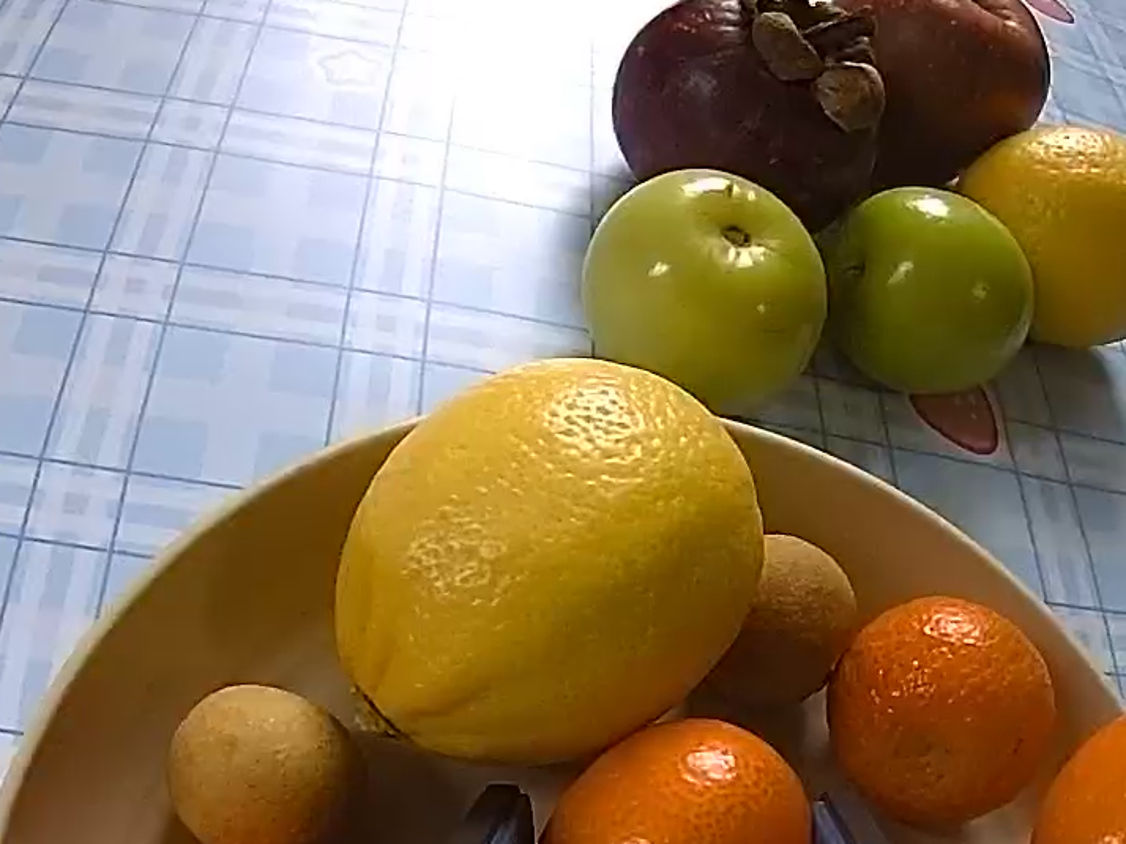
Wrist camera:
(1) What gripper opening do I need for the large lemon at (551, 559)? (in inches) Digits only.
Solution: 2.4
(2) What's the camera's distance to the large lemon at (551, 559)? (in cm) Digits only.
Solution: 14.5
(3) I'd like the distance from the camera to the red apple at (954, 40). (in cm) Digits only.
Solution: 26.3
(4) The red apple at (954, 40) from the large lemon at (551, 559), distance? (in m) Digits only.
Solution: 0.191
